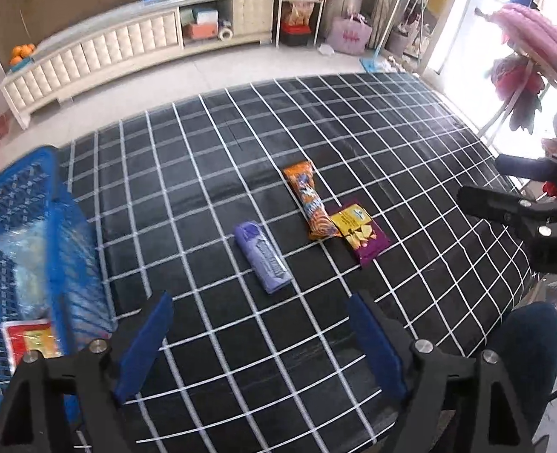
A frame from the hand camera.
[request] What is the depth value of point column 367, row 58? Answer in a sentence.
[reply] Point column 367, row 58 lies at roughly 144.0 cm from the camera.
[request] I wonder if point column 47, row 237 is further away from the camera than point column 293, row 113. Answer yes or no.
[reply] no
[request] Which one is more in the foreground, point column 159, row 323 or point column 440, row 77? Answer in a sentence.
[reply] Of point column 159, row 323 and point column 440, row 77, nearest the camera position is point column 159, row 323.
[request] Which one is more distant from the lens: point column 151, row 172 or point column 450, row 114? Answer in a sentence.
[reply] Seen from the camera, of point column 151, row 172 and point column 450, row 114 the further one is point column 450, row 114.
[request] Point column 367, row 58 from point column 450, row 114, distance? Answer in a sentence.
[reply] As the crow flies, point column 367, row 58 to point column 450, row 114 is 128.6 cm.
